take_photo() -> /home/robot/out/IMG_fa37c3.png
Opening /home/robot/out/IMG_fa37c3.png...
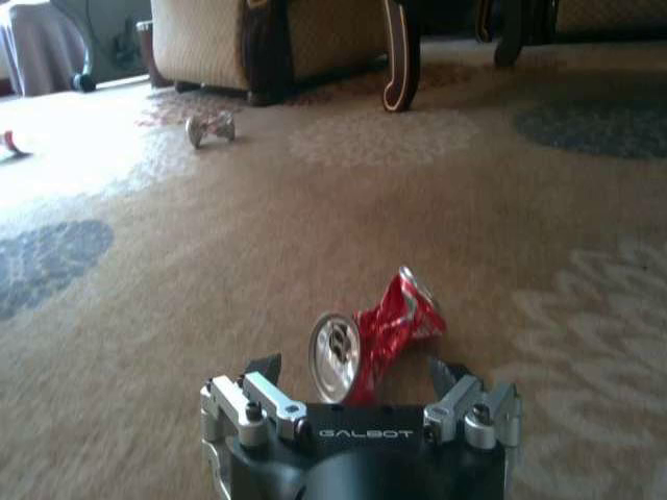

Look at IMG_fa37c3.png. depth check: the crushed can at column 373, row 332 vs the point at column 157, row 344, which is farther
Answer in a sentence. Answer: The point at column 157, row 344 is further.
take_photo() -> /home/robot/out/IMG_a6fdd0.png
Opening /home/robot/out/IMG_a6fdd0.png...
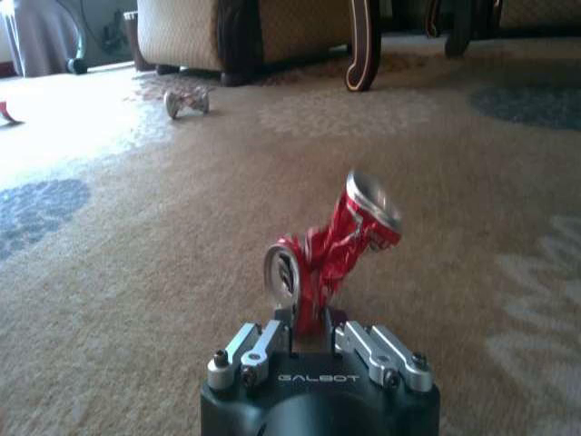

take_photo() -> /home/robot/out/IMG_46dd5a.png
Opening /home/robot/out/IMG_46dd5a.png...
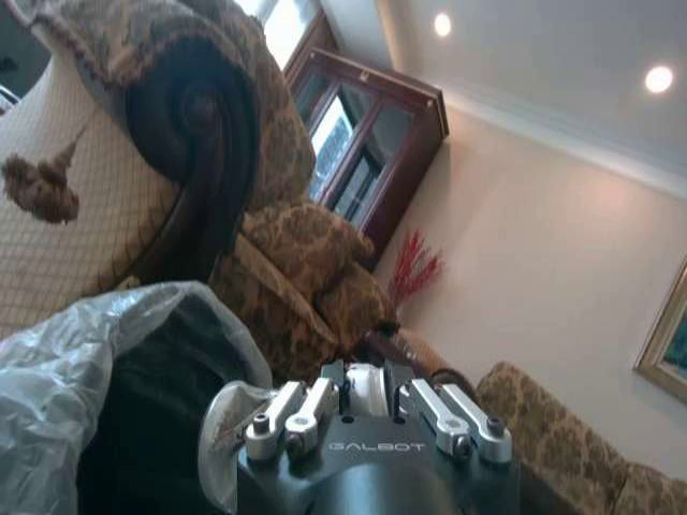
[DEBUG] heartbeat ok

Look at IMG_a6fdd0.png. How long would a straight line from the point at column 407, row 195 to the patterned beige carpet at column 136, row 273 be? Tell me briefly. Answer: roughly 31.2 cm
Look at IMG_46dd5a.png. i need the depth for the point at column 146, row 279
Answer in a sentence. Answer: The camera is 65.5 cm from the point at column 146, row 279.
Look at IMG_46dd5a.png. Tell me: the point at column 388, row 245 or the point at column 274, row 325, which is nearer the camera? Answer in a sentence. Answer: It's the point at column 274, row 325.
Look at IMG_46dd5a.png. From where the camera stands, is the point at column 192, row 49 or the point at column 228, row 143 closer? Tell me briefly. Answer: The point at column 192, row 49, it seems.
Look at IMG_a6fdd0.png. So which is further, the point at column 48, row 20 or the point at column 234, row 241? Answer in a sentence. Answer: I think the point at column 48, row 20.
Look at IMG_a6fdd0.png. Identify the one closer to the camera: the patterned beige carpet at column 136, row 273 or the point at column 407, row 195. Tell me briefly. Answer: Closer: the patterned beige carpet at column 136, row 273
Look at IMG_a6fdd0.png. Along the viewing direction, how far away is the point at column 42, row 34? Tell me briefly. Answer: About 216.9 cm from the camera.
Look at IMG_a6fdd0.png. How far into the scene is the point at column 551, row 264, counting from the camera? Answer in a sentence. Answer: It's about 25.2 cm away.
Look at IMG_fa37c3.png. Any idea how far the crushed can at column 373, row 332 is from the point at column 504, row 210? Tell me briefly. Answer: Just about 27.7 cm.
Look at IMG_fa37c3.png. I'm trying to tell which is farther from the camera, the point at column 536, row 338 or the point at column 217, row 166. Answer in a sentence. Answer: The point at column 217, row 166 is further away.
